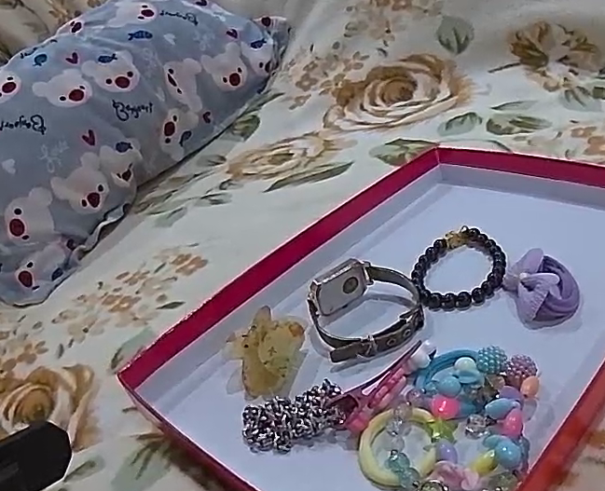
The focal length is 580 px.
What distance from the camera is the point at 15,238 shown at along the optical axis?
58.9 centimetres

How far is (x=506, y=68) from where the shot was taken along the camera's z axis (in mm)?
594

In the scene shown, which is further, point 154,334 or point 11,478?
point 154,334

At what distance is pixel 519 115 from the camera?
1.785 feet

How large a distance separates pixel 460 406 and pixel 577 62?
482mm

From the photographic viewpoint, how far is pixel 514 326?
26.5cm

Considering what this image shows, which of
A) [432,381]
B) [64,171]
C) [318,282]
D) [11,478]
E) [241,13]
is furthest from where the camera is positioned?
[241,13]

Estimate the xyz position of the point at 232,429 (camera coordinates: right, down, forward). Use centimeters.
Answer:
(-3.5, 8.6, 26.5)

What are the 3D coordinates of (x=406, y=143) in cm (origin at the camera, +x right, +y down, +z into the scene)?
(10.5, -10.7, 58.7)

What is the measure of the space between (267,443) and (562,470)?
129 millimetres

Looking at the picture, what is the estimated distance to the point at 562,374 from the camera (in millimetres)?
226

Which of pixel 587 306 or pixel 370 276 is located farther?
pixel 370 276

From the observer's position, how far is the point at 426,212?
0.396 metres

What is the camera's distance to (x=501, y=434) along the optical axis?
19.5 centimetres

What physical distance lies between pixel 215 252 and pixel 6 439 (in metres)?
0.353

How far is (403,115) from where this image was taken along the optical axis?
63.6 cm

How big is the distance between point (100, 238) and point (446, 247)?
47.6cm

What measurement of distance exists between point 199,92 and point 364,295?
532mm

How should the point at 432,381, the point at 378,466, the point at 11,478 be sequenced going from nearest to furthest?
the point at 11,478
the point at 378,466
the point at 432,381

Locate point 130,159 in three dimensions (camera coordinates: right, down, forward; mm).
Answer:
(-217, -111, 697)

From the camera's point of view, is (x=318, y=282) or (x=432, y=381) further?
(x=318, y=282)

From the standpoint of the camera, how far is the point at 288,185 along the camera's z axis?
0.585 m

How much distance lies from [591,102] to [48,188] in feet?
1.924
